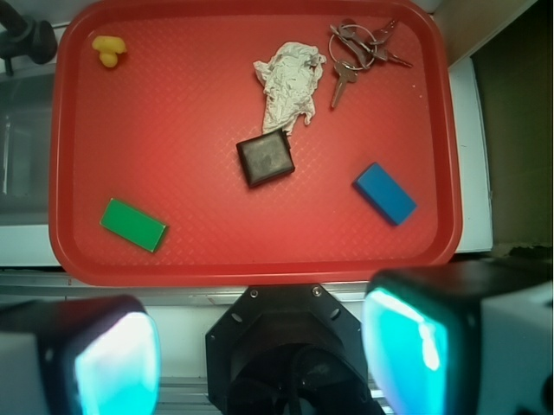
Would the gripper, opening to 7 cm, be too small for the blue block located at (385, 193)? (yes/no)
No.

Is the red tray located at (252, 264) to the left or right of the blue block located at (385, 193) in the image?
Left.

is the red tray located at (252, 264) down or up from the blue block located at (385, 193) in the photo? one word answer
Down.

